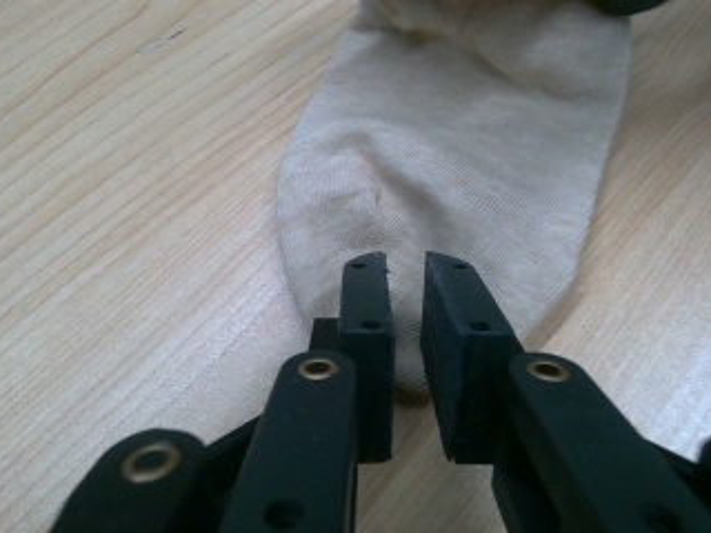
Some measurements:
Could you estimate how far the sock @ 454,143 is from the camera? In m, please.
0.128 m
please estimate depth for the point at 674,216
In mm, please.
130 mm
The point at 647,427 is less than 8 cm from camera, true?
no
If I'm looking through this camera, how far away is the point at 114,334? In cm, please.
12.1 cm
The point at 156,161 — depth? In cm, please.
14.5 cm
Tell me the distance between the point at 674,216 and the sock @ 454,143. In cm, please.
6.4 cm
